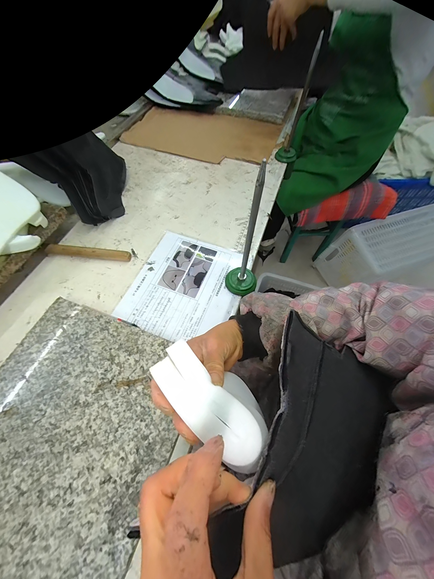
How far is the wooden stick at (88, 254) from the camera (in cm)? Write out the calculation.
Edge pixels: (45, 248), (131, 257)
Actual size ≈ 18.4 cm
Size in the image = √((131 − 45)² + (257 − 248)²) = 86 px
Focal length ≈ 210 px
Distance from the camera = focal length × actual size ÷ size in the image = 210 × 18.4 ÷ 86 = 44.9 cm
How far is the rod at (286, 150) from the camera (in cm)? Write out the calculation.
Edge pixels: (323, 32), (276, 160)
Actual size ≈ 34.6 cm
Size in the image = √((323 − 276)² + (160 − 32)²) = 136 px
Distance from the camera = focal length × actual size ÷ size in the image = 210 × 34.6 ÷ 136 = 53.4 cm
